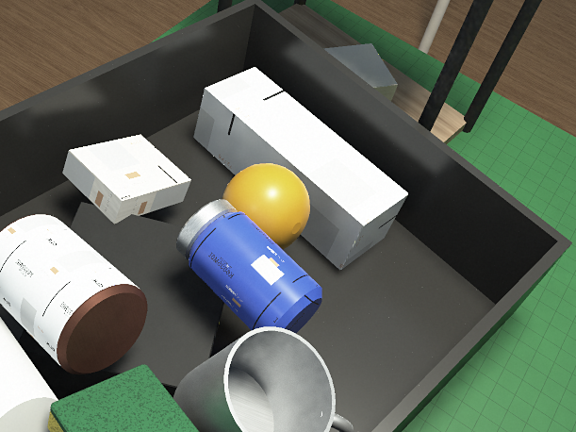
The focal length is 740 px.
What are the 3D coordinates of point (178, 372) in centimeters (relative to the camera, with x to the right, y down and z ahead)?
(-8.4, 12.0, 56.9)

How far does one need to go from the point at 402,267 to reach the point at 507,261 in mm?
103

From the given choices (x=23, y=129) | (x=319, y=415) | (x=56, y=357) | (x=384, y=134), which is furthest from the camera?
(x=384, y=134)

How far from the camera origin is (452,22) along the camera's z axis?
208.8 centimetres

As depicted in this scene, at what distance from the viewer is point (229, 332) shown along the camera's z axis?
0.658 meters

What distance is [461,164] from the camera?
676mm

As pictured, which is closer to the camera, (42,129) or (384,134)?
(42,129)

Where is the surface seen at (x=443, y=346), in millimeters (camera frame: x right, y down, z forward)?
(145, 122, 692)

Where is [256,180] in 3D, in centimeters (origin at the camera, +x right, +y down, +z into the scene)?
(-2.6, -2.9, 61.3)

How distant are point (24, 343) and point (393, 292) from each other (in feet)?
1.121

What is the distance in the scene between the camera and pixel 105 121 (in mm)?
709

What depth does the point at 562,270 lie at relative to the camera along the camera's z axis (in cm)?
78.1

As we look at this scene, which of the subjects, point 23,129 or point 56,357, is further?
point 23,129

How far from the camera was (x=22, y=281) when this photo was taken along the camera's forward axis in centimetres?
51.0

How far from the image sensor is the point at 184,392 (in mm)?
533

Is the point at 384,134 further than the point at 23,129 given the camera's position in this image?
Yes

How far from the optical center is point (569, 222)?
2.714 ft

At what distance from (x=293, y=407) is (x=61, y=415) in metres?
0.175

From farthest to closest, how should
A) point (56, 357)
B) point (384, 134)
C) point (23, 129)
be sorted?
point (384, 134) → point (23, 129) → point (56, 357)

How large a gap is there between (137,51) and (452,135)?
0.376m

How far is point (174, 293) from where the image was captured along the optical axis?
0.611 metres

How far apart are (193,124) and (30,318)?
35.3cm

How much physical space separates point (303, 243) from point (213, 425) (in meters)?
0.274
